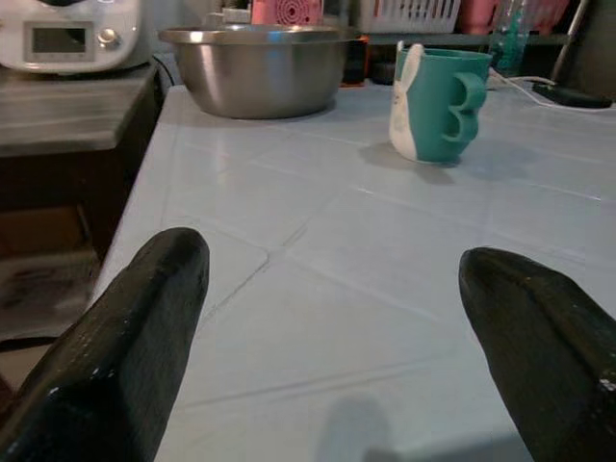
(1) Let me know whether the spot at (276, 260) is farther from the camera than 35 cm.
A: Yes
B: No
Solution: B
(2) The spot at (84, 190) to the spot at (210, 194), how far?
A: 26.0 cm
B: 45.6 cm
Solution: A
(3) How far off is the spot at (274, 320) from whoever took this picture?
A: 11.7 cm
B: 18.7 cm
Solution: B
